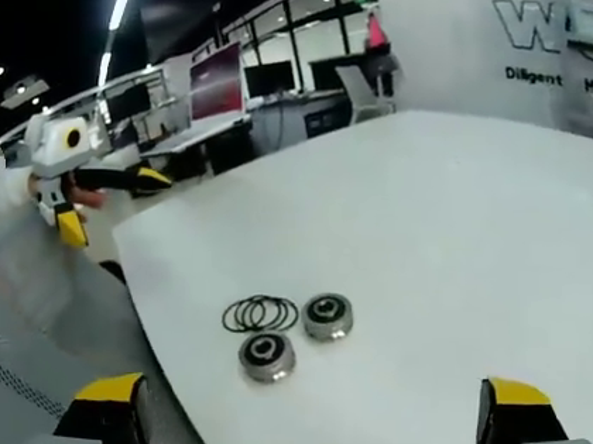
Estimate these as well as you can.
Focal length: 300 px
[INFO] measured depth of the point at (466,151): 576 millimeters
[INFO] depth reading for the point at (263,110): 2266 millimeters
[INFO] the point at (308,324)-the point at (484,432) closer to camera: The point at (484,432)
[INFO] front-most of the point at (117,226), the point at (141,302): The point at (141,302)
